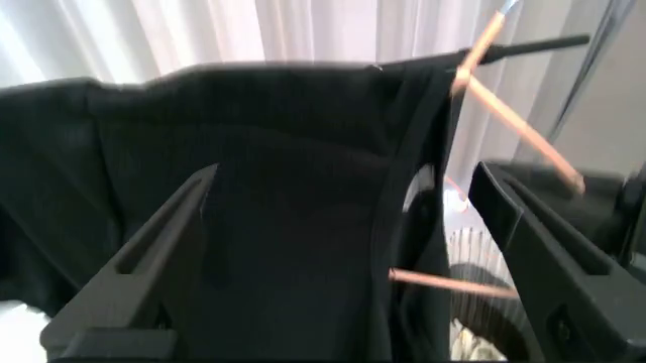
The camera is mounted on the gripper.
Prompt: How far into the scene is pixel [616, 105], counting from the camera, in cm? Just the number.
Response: 131.7

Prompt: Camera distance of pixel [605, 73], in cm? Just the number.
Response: 133.9

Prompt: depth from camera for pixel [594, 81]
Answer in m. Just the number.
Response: 1.380

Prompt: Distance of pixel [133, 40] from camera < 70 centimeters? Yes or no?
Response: no

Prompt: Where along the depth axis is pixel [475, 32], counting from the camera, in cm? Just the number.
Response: 112.1

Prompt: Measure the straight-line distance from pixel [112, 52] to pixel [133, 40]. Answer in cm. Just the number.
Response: 6.7

